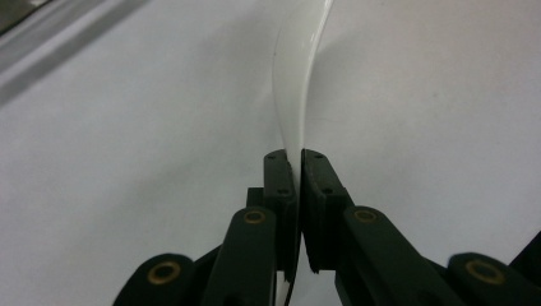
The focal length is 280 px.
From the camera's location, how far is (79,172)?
0.407 feet

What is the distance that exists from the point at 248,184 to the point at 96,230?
0.230 feet

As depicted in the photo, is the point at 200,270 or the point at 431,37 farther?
the point at 431,37

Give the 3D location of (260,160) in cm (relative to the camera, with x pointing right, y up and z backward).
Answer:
(-0.5, -0.3, -13.3)

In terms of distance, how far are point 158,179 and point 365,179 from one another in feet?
0.324

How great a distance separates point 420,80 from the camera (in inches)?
5.71

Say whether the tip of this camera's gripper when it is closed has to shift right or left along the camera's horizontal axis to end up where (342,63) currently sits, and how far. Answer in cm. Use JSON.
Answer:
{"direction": "right", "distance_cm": 2.8}

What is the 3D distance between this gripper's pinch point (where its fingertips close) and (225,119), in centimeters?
4.4

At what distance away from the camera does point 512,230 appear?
141 mm

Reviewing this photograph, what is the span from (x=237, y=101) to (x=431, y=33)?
0.366ft

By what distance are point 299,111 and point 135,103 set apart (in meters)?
0.079

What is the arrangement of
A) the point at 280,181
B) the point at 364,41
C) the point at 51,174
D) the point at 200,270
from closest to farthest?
1. the point at 200,270
2. the point at 280,181
3. the point at 51,174
4. the point at 364,41

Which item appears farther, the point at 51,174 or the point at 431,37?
the point at 431,37

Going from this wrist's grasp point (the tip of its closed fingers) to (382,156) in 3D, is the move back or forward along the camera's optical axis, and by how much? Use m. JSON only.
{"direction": "forward", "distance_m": 0.025}

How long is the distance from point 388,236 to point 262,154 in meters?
0.079

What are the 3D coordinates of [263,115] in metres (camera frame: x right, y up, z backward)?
(-0.003, 0.018, -0.135)

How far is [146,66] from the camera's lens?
13.3 centimetres

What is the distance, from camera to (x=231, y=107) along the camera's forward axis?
13.4 cm

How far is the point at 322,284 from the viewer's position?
12.6cm

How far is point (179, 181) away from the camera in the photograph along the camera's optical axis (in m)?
0.128

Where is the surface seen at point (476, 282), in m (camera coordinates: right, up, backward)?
(0.039, -0.024, -0.051)

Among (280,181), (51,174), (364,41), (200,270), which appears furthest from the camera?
(364,41)

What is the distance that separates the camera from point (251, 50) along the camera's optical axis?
139 mm

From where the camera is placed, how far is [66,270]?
4.69 inches

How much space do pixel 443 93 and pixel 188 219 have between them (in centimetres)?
14.4

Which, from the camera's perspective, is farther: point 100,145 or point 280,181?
point 100,145

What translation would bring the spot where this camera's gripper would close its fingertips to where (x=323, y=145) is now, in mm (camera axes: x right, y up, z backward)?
(16, 11, -23)
